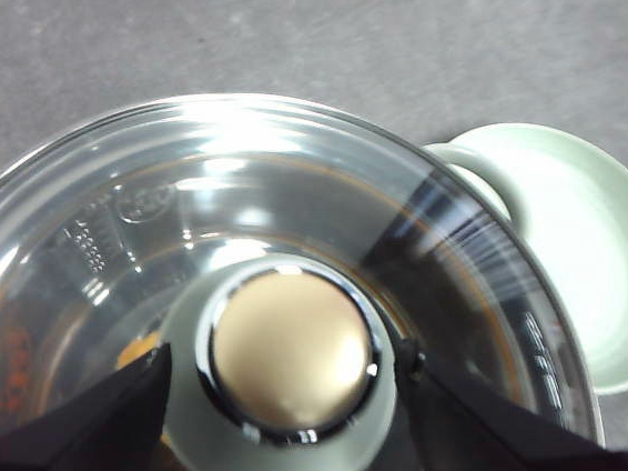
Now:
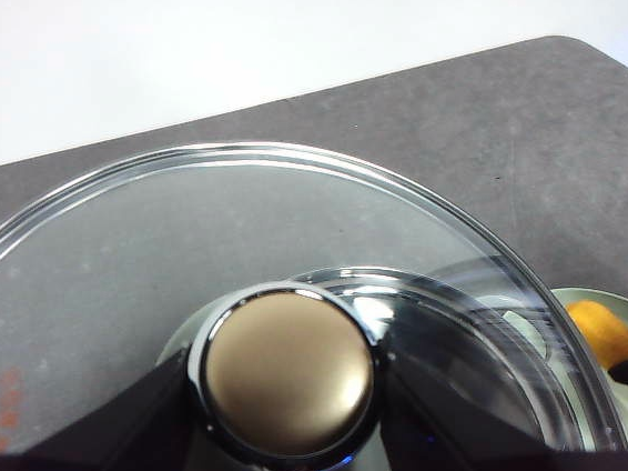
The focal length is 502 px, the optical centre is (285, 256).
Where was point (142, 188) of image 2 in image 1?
out of view
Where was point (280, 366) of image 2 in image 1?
moved
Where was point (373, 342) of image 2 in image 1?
moved
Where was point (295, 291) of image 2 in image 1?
moved
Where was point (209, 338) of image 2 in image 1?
moved
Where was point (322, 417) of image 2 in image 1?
moved
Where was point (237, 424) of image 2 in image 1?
moved
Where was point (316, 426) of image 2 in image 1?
moved
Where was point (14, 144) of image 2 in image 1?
out of view
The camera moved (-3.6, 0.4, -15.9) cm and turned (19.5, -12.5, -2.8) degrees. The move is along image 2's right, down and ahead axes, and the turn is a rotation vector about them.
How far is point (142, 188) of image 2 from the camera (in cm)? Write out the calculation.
Match in image 1: out of view, so can't triangulate
Estimated depth ≈ 18.8 cm
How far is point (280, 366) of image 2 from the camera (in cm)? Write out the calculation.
Match in image 1: it moved, so can't triangulate
Estimated depth ≈ 10.6 cm
